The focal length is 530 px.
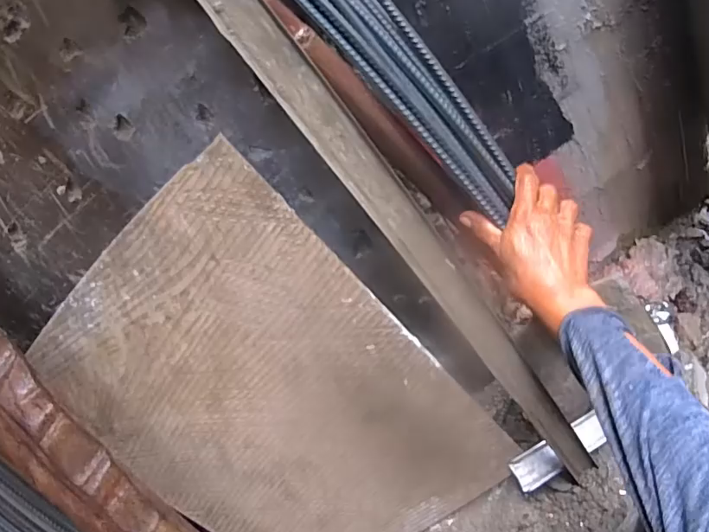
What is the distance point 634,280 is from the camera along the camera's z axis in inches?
31.77

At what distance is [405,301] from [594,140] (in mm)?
354

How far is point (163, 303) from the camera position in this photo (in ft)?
1.812

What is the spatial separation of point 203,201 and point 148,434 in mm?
307

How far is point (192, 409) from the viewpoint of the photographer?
0.606 metres

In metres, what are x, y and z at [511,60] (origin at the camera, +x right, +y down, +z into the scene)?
(0.177, -0.250, 0.583)

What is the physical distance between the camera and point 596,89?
633 millimetres

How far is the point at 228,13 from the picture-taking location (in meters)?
0.348

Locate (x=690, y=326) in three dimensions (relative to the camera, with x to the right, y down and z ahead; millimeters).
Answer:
(522, 84, 709)

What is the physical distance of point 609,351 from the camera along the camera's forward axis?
37.0cm

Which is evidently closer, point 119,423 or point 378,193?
point 378,193

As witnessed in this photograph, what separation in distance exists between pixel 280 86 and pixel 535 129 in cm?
40.1

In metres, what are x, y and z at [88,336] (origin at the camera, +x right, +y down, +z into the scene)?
(-0.307, 0.069, 0.551)

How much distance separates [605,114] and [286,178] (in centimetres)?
44.5

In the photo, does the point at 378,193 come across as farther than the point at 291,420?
No

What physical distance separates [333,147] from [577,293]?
241 millimetres

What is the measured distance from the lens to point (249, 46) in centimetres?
36.3

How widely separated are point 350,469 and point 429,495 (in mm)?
124

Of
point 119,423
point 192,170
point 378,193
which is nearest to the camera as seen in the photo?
point 378,193

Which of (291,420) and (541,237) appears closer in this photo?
(541,237)

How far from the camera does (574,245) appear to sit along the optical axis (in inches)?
18.70

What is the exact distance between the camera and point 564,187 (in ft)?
2.353

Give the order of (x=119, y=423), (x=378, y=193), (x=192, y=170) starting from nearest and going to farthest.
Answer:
1. (x=378, y=193)
2. (x=192, y=170)
3. (x=119, y=423)
